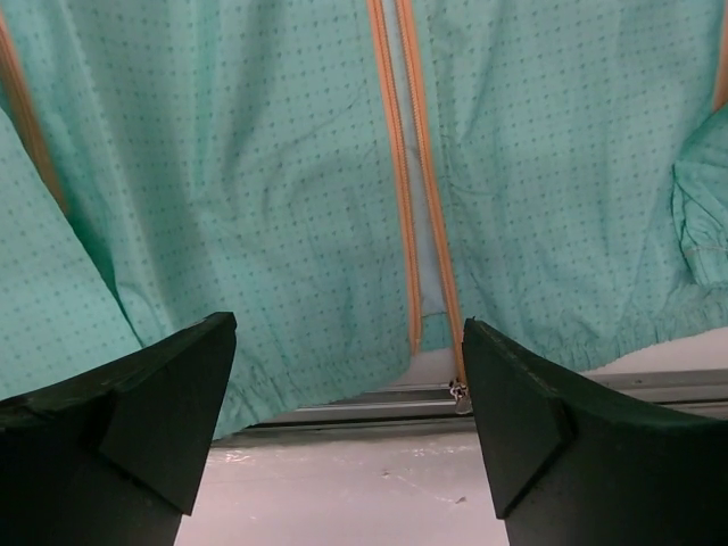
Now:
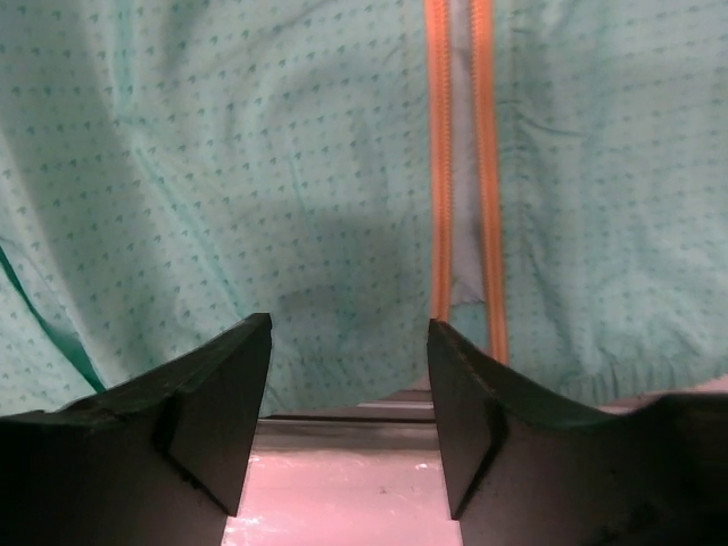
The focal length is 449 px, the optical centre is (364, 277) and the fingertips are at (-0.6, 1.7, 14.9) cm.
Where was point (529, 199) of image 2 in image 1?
[465, 236]
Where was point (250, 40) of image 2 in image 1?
[279, 149]
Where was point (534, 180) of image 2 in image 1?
[465, 223]
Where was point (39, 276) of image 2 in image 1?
[147, 307]
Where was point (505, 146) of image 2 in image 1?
[445, 204]
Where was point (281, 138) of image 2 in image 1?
[299, 208]
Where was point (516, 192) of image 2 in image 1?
[456, 233]
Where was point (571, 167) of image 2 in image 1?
[487, 213]
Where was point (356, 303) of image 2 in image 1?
[356, 317]
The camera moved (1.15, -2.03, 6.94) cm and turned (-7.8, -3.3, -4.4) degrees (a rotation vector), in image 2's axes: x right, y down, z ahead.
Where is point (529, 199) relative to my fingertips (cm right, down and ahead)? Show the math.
Same point in image 1: (465, 236)
Lens distortion: small
Without the rotation = (465, 236) rotated by (7.8, 3.3, 4.4) degrees = (500, 181)
Disparity in x = 500 − 529 = -29 px
Pixels from centre = 500 − 364 = 136 px
Depth = (focal length × move right − pixels from centre × move ahead) ÷ disparity = (449 × 1.15 − 136 × 6.94) ÷ (-29) = (516.35 − 943.84) ÷ (-29) = -427.49 ÷ (-29) = 14.7 cm
Right of the camera = (x − centre x) × depth ÷ focal length = (529 − 364) × 14.7 ÷ 449 = 5.4 cm
Down from the camera = (y − centre y) × depth ÷ focal length = (199 − 277) × 14.7 ÷ 449 = -2.6 cm
Offset = (right, down, depth) − fingertips = (5.4, -2.6, 14.7) − (-0.6, 1.7, 14.9) = (6.0, -4.3, -0.2) cm
Between the fingers? no
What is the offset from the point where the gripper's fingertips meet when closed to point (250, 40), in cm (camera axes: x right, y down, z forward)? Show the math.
Same point in image 1: (279, 149)
Lens distortion: small
Without the rotation = (279, 149) rotated by (7.8, 3.3, 4.4) degrees = (315, 76)
Disparity in x = 315 − 250 = 65 px
Pixels from centre = 315 − 364 = -49 px
Depth = (focal length × move right − pixels from centre × move ahead) ÷ disparity = (449 × 1.15 − (-49) × 6.94) ÷ 65 = (516.35 − (-340.06)) ÷ 65 = 856.41 ÷ 65 = 13.2 cm
Right of the camera = (x − centre x) × depth ÷ focal length = (250 − 364) × 13.2 ÷ 449 = -3.4 cm
Down from the camera = (y − centre y) × depth ÷ focal length = (40 − 277) × 13.2 ÷ 449 = -7.0 cm
Offset = (right, down, depth) − fingertips = (-3.4, -7.0, 13.2) − (-0.6, 1.7, 14.9) = (-2.8, -8.7, -1.7) cm
Between the fingers? no
